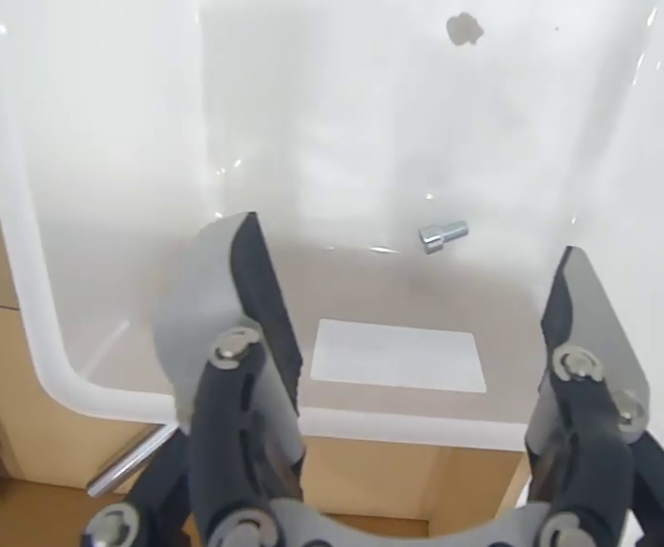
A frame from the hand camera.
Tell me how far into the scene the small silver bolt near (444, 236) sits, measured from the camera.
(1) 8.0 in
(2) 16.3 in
1
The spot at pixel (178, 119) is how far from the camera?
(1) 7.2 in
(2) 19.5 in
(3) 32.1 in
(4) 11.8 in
1
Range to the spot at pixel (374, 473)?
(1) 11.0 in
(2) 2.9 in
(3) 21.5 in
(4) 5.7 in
1
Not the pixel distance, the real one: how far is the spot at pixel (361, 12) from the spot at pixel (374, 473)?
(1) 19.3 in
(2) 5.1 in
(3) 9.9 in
3
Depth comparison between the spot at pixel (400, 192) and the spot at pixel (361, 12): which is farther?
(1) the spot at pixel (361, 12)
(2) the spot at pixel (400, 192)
2
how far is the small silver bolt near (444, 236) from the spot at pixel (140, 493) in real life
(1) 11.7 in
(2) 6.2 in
2
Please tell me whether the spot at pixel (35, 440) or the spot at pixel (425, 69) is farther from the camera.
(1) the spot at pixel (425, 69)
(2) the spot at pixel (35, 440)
2
